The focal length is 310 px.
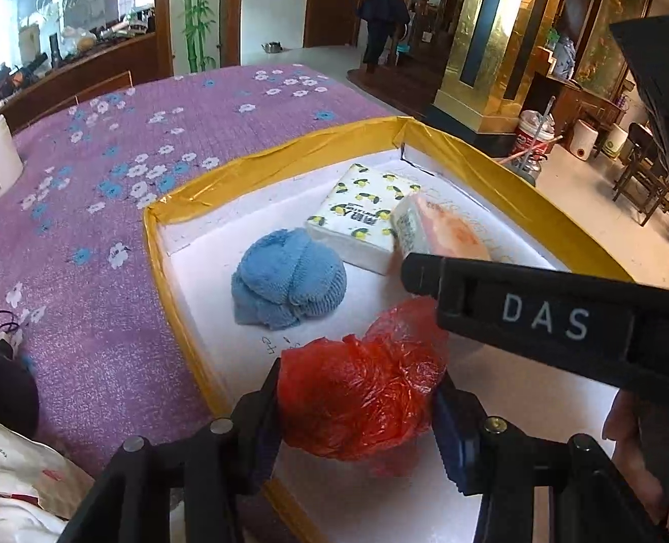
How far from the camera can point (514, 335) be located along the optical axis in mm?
57

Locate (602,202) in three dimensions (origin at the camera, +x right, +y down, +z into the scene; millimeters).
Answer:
(2248, -623, 1867)

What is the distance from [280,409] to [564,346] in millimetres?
79

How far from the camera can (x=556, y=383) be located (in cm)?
13.9

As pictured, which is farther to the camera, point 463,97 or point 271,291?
point 463,97

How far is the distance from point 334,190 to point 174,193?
101 millimetres

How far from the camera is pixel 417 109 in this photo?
7.041ft

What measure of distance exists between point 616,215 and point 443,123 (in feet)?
5.590

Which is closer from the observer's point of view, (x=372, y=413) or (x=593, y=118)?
(x=372, y=413)

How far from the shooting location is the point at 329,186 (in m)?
0.236

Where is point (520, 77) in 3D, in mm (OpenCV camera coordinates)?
(1154, -1276, 1453)

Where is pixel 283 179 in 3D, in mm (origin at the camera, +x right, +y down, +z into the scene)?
(-37, -67, 217)

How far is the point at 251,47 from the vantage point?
11.213 feet

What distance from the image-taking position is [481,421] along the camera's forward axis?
7.2 cm

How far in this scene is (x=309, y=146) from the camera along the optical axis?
8.47 inches

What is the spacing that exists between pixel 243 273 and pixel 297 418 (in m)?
0.068

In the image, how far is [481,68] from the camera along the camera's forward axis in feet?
4.796

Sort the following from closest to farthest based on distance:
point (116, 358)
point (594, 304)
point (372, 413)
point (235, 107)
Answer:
1. point (594, 304)
2. point (372, 413)
3. point (116, 358)
4. point (235, 107)

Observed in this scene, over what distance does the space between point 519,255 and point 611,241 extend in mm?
2240

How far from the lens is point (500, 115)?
167.7cm

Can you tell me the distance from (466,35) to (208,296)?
7.032ft

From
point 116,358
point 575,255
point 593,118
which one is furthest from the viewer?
point 593,118

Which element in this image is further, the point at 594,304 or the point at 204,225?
the point at 204,225
